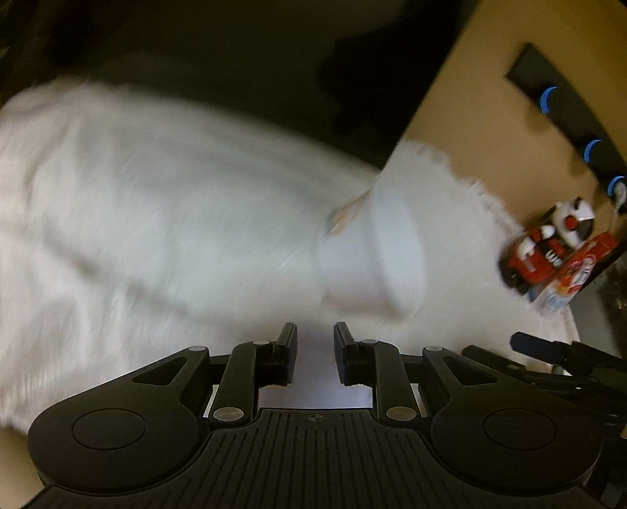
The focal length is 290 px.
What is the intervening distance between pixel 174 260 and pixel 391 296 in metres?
0.201

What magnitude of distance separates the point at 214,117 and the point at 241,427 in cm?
37.3

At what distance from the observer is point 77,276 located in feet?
0.679

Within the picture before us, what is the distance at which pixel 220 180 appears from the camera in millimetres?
309

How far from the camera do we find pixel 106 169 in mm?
262

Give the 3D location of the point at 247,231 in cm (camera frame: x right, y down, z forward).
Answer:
(-6.9, -2.6, 29.8)

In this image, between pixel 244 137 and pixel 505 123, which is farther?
pixel 505 123

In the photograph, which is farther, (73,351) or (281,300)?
(281,300)

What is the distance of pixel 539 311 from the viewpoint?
0.503 m

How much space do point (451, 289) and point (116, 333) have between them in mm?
445

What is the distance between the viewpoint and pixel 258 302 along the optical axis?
0.276 meters

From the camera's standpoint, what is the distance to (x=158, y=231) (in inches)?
10.37

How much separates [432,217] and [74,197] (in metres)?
0.503

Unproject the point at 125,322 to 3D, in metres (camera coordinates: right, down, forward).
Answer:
(-0.162, 0.056, 0.209)

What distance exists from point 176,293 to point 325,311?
0.151 meters

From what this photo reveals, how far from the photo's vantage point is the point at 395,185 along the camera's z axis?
1.403 ft

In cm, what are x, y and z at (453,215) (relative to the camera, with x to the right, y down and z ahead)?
(23.9, -7.1, 46.7)

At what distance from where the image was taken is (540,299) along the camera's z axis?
0.489m

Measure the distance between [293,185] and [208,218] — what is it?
11.6 centimetres

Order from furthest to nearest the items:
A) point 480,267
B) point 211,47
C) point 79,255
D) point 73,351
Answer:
point 480,267 → point 211,47 → point 79,255 → point 73,351

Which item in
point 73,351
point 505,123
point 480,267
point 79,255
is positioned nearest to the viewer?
point 73,351

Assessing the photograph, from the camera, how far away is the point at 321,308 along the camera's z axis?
0.302 m

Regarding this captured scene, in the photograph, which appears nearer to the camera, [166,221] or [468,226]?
[166,221]
